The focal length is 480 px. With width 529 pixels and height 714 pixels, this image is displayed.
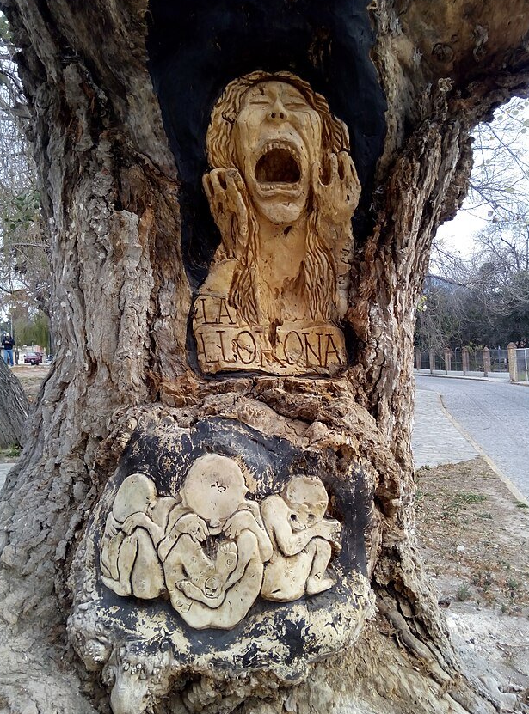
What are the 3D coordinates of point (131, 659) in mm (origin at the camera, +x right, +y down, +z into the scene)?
(-398, 903, 1435)

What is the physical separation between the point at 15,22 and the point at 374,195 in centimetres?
169

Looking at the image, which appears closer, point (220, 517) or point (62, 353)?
point (220, 517)

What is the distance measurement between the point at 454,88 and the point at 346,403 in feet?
4.93

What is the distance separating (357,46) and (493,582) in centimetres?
327

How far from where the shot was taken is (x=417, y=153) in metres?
2.09

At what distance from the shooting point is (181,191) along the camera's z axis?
222cm

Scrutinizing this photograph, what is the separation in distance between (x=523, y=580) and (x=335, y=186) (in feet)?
9.64

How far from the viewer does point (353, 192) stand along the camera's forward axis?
213cm

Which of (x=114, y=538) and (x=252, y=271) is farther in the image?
(x=252, y=271)

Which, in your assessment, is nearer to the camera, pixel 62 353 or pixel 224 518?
pixel 224 518

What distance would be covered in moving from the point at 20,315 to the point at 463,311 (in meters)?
16.5

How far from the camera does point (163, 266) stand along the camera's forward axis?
2.15m

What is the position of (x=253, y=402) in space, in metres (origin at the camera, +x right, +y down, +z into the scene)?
(-0.04, 0.18, 1.87)

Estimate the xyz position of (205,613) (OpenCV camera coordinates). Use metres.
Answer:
(-0.18, 0.79, 1.47)

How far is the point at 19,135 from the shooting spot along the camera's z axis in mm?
6066

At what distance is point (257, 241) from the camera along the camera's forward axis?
7.39 ft

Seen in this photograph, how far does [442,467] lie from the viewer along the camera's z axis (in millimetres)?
6909

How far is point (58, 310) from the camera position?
2127 mm

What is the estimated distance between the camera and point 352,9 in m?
1.77

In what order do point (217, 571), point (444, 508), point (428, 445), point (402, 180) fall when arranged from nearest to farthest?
point (217, 571), point (402, 180), point (444, 508), point (428, 445)

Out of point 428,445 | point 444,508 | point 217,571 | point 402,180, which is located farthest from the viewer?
point 428,445

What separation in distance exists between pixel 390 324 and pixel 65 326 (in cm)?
142
